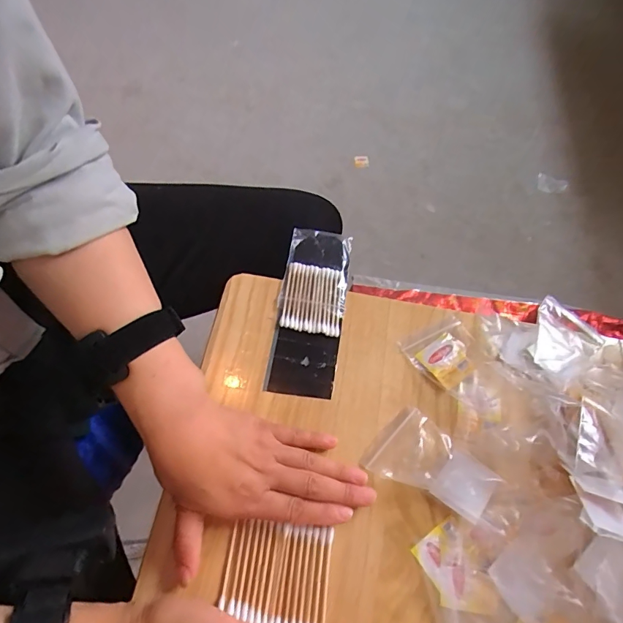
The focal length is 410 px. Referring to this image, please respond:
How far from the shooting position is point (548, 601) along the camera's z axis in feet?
0.93

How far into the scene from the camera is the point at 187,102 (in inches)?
59.28

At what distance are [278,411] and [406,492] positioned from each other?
12.1cm

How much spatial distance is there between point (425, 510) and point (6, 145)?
14.63 inches

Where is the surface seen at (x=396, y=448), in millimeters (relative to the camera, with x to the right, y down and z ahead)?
(69, 111, 333)

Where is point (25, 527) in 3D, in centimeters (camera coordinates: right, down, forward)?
(-21.6, 16.3, 31.2)

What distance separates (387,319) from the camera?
0.41m

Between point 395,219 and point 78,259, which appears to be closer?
point 78,259

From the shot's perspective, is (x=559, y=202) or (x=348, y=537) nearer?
(x=348, y=537)

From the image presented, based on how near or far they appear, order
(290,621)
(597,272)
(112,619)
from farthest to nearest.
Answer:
(597,272) > (290,621) > (112,619)

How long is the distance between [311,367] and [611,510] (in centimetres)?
24.5

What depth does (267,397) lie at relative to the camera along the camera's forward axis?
0.36m

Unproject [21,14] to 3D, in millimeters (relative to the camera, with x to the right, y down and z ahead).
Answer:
(-146, -149, 208)

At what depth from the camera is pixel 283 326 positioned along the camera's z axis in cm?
38.5

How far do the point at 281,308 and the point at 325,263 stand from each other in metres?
0.07

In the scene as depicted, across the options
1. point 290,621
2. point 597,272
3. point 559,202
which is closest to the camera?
point 290,621

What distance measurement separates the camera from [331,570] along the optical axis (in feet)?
0.98

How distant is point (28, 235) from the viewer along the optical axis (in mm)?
245

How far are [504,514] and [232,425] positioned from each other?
0.22 meters

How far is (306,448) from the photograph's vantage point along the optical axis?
0.33 metres

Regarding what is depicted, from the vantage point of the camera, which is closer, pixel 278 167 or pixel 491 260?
pixel 491 260

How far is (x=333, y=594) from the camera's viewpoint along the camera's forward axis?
11.56 inches

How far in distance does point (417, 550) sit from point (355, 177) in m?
1.07
